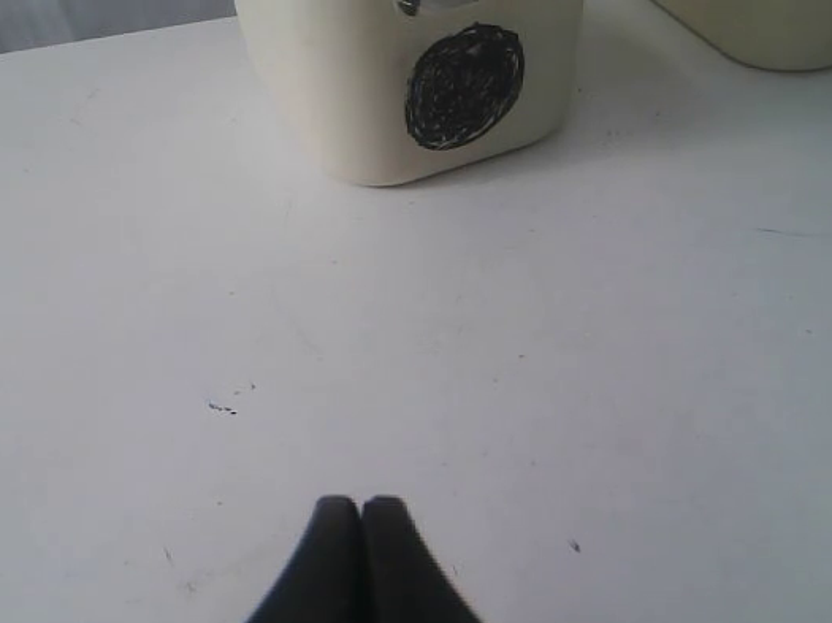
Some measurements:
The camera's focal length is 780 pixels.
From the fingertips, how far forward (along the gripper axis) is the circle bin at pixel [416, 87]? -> Something like 292 millimeters.
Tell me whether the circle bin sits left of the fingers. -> no
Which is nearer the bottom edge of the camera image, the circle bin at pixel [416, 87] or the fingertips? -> The fingertips are nearer the bottom of the camera image than the circle bin at pixel [416, 87].
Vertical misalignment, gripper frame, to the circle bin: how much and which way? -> Looks like 56 millimeters up.
